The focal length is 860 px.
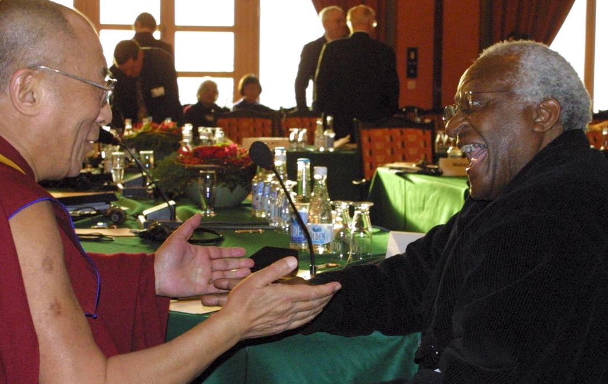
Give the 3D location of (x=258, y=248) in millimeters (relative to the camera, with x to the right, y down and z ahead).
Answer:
(-130, 163, 2478)

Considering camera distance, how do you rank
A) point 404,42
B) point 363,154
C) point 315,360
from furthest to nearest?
point 404,42 → point 363,154 → point 315,360

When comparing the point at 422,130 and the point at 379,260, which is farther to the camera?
the point at 422,130

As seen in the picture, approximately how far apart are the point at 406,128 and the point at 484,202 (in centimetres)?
422

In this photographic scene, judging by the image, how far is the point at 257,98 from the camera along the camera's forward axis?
903 cm

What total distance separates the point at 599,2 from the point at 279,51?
3.98 meters

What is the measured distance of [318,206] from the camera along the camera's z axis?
7.96 ft

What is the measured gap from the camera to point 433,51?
32.9ft

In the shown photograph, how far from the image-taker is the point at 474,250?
141 centimetres

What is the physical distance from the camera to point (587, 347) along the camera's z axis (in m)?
1.28

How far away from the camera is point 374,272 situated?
191cm

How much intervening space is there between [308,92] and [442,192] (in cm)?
627

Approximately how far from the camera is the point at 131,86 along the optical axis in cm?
656

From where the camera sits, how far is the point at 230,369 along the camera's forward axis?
5.71ft

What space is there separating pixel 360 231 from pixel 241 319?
3.52 ft

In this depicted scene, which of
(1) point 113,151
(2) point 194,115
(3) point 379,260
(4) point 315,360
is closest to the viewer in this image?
(4) point 315,360

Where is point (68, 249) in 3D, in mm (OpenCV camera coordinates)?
(-353, 87, 1298)

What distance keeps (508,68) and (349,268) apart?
1.89 ft

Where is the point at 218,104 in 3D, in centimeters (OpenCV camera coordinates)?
(-92, -95, 935)

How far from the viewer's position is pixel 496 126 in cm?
168

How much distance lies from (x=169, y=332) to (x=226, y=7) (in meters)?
8.65

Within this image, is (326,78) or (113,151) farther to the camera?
(326,78)

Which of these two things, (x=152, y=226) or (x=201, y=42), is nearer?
(x=152, y=226)
